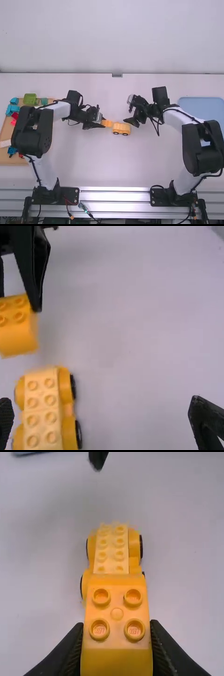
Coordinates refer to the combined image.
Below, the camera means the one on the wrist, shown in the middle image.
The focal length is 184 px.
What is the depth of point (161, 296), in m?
0.284
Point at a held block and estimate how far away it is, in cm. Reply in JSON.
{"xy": [18, 326], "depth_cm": 15.2}
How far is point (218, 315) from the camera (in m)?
0.268
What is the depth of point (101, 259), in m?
0.323
